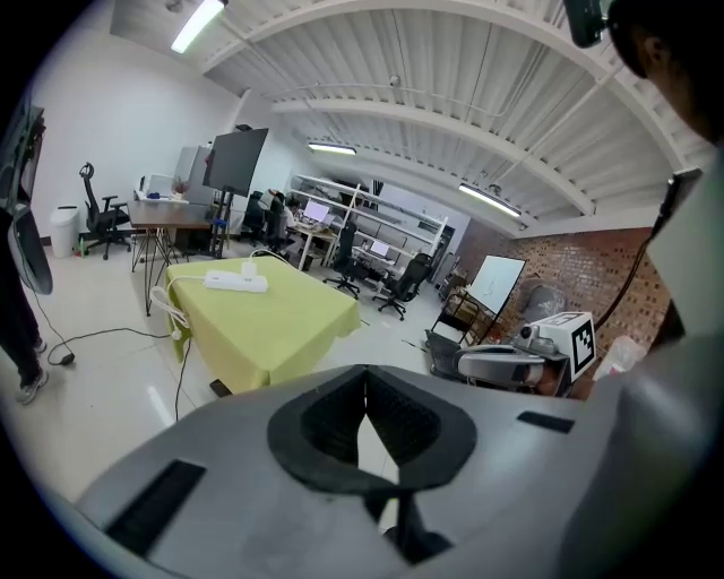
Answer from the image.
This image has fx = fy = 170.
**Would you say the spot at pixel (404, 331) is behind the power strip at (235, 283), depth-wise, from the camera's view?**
Yes

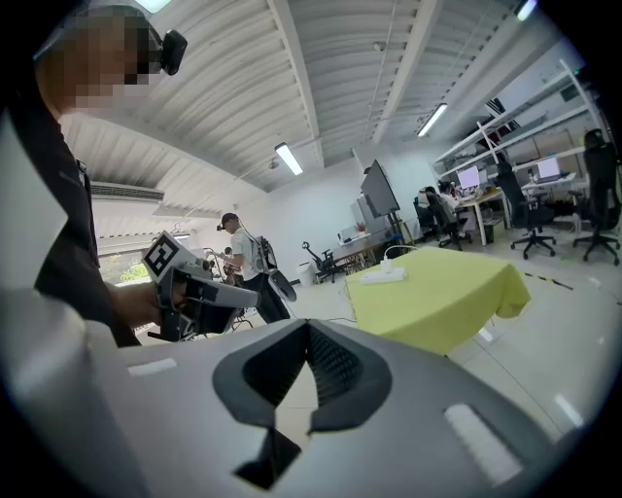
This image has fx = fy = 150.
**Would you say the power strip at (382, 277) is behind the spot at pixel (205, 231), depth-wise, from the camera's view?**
No

